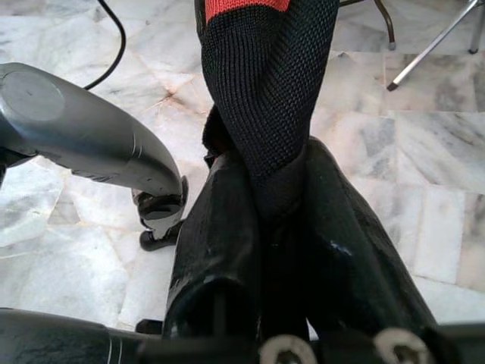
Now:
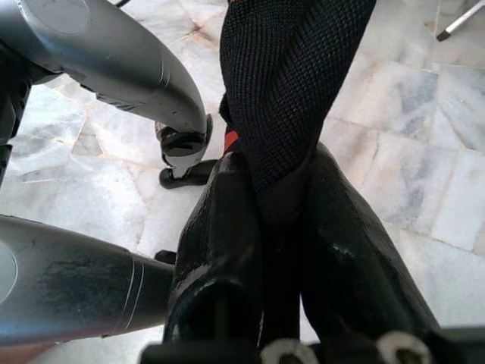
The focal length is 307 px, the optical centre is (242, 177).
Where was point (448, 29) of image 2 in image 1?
[395, 80]
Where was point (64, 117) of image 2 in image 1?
[40, 188]
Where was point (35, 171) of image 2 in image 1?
[8, 246]
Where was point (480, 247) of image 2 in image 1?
[462, 279]
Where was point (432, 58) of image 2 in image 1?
[386, 105]
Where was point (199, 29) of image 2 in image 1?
[172, 95]
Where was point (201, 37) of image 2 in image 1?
[174, 102]
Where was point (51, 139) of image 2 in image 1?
[26, 210]
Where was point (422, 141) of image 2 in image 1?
[390, 181]
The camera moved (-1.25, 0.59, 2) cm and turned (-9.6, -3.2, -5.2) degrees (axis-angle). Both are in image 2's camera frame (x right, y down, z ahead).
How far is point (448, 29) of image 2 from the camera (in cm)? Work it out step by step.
In image 1: (395, 80)
Lens distortion: small
Corrected for the turn = (395, 80) rotated by (9.6, 3.2, 5.2) degrees = (440, 33)
Shift in x = 440 - 448 = -8 px, too small to triangulate
Depth by eye ~ 100.0 cm
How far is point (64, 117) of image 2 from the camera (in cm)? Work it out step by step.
In image 1: (40, 188)
Lens distortion: small
Corrected for the turn = (40, 188) rotated by (9.6, 3.2, 5.2) degrees = (63, 120)
Shift in y = 120 - 117 = 3 px, too small to triangulate
Depth by eye ~ 96.5 cm
